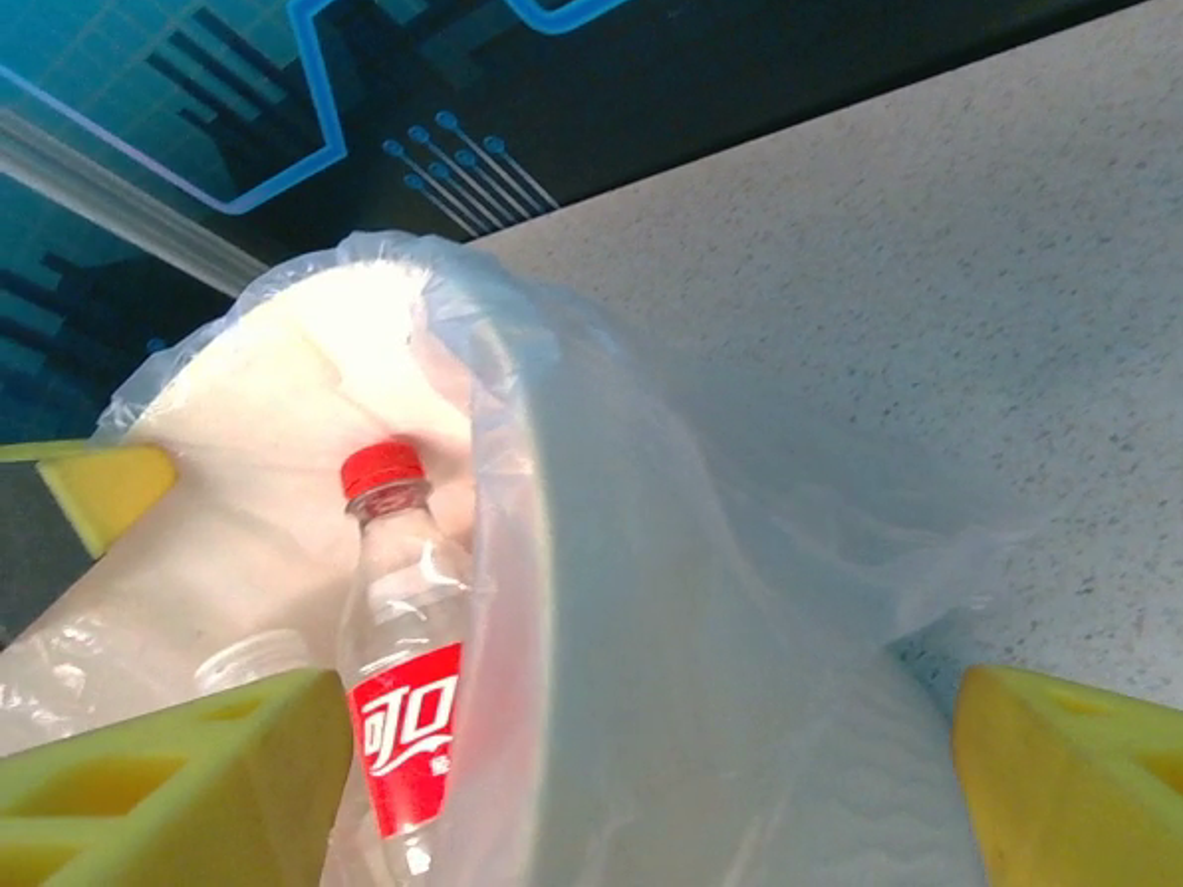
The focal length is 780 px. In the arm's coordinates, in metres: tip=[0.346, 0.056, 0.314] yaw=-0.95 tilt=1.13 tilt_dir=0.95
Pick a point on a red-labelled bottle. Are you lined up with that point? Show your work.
Red-labelled bottle: pixel (403, 633)
Going straight down, the gripper lands at: (1082, 846)
Gap right in the picture: about -0.157 m
Gap up in the picture: about 0.058 m
Picture right, in the arm's axes = (cos(yaw), sin(yaw)) = (cos(-0.95), sin(-0.95)) = (0.582, -0.813)
Picture up, in the arm's axes = (-sin(yaw), cos(yaw)) = (0.813, 0.582)
Move = gap right * picture right + gap up * picture up = -0.157 * (0.582, -0.813) + 0.058 * (0.813, 0.582) = (-0.044, 0.161) m
Goal = tip + move = (0.346, 0.056) + (-0.044, 0.161) = (0.302, 0.217) m
Distance to move = sqrt((-0.044)^2 + 0.161^2) = 0.167 m
Lined up (within 0.02 m)? 0.167 >= 0.02, so no
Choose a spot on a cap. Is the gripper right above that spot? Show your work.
Cap: pixel (390, 461)
Going straight down, the gripper lands at: (1082, 846)
Gap right in the picture: about -0.166 m
Gap up in the picture: about 0.121 m
Picture right, in the arm's axes = (cos(yaw), sin(yaw)) = (cos(-0.95), sin(-0.95)) = (0.582, -0.813)
Picture up, in the arm's axes = (-sin(yaw), cos(yaw)) = (0.813, 0.582)
Move = gap right * picture right + gap up * picture up = -0.166 * (0.582, -0.813) + 0.121 * (0.813, 0.582) = (0.002, 0.205) m
Goal = tip + move = (0.346, 0.056) + (0.002, 0.205) = (0.348, 0.261) m
Distance to move = sqrt(0.002^2 + 0.205^2) = 0.205 m
Lined up (within 0.02 m)? 0.205 >= 0.02, so no
